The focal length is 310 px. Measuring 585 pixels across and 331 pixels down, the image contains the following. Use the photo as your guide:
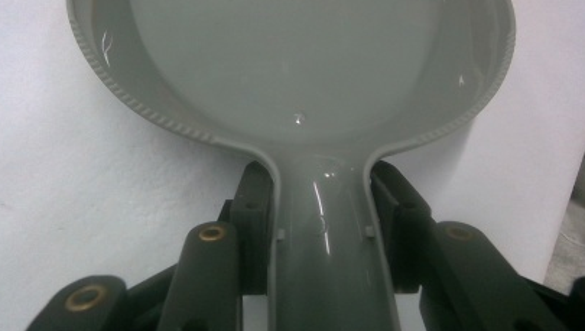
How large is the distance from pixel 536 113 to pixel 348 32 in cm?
10.2

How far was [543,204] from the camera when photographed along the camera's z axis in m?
0.138

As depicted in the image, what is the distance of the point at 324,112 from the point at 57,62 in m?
0.120

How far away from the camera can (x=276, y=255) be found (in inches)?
3.06

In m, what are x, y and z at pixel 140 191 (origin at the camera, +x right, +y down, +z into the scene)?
(-0.059, 0.010, 0.120)

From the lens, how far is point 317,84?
13.6 centimetres

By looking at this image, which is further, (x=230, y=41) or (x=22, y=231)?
(x=230, y=41)

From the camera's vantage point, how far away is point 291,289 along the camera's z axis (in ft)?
0.246

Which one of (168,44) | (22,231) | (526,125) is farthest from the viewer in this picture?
(526,125)

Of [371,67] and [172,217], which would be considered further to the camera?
[371,67]

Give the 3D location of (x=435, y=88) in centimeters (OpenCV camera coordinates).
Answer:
(5.9, -3.1, 12.9)

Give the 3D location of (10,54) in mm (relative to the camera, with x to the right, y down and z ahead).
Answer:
(-124, -49, 135)

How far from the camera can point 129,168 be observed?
0.123 metres

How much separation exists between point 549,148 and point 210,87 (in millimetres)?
159

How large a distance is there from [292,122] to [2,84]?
124 millimetres

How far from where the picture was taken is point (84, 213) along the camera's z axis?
0.377 feet

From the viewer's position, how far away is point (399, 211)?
0.241 ft

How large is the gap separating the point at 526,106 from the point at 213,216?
0.524ft

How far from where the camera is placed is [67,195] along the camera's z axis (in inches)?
4.58

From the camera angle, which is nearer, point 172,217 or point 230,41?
point 172,217

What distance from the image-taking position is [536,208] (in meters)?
0.137

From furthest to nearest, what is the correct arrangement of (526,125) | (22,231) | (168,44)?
1. (526,125)
2. (168,44)
3. (22,231)

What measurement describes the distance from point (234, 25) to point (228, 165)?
72mm
